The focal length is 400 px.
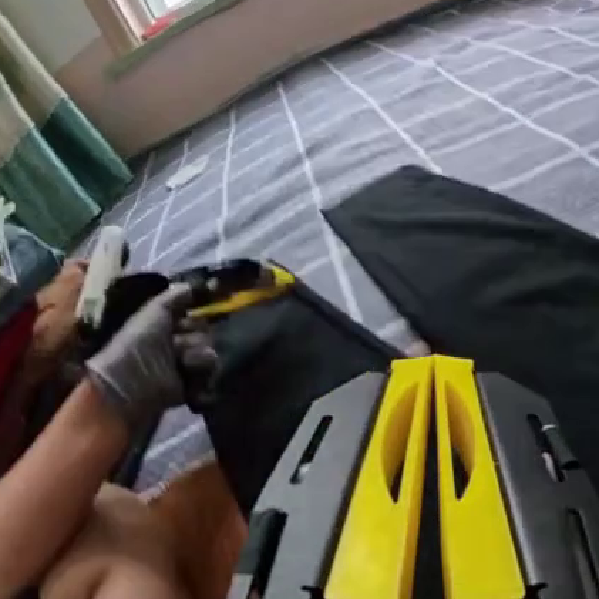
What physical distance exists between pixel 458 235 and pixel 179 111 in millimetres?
1500

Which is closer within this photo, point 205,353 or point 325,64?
point 205,353

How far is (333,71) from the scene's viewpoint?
1.18m

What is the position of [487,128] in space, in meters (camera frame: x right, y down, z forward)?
(0.279, -0.286, 0.567)

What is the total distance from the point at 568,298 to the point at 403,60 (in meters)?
0.96

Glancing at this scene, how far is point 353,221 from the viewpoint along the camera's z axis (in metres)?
0.54

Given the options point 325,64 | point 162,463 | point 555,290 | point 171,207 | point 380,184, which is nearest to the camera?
point 555,290

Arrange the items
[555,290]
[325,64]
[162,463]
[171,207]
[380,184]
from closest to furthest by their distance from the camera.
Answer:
[555,290] → [162,463] → [380,184] → [171,207] → [325,64]

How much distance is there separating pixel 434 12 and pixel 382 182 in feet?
4.13

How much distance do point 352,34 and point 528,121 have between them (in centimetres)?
117.9

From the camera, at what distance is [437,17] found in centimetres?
126.9

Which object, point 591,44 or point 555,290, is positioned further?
point 591,44

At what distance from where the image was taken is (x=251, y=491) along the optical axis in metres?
0.33

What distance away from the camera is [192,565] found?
315 millimetres

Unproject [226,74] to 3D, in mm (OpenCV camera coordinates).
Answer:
(-339, -880, 1511)

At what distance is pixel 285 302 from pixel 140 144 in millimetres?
1478

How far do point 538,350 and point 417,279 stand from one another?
0.503ft

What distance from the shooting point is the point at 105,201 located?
1.45 meters

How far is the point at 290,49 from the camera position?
1461 mm

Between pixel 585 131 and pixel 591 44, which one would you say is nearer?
pixel 585 131

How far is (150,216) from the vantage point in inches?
40.29

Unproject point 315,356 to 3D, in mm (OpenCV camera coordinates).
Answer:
(15, 56, 400)

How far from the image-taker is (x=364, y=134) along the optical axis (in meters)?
0.73
